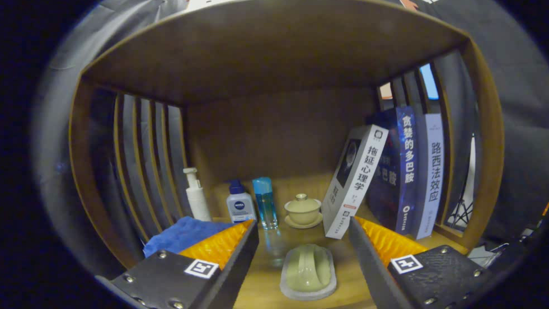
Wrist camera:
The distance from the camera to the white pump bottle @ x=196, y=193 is 374 mm.
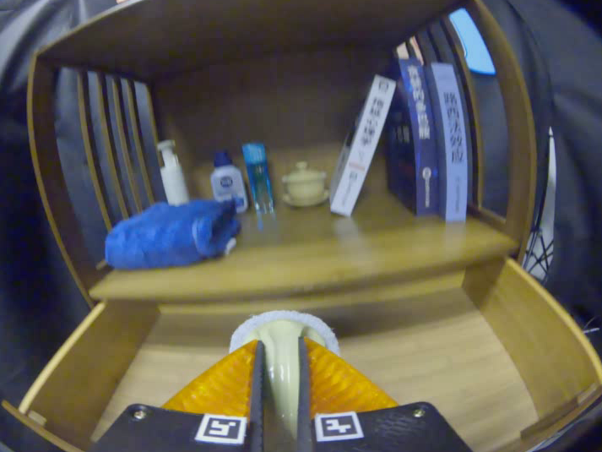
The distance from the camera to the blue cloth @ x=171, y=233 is 296 mm.
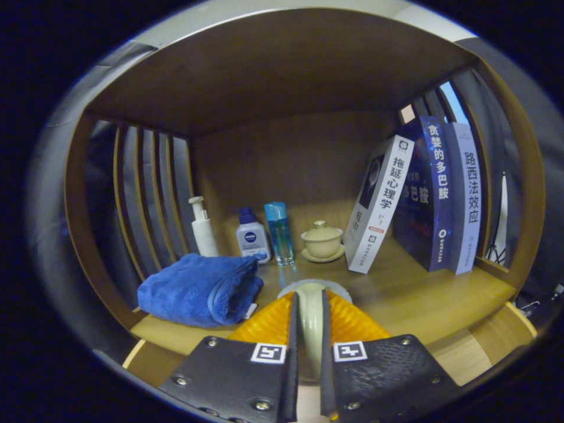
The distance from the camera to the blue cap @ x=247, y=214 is 375 mm.
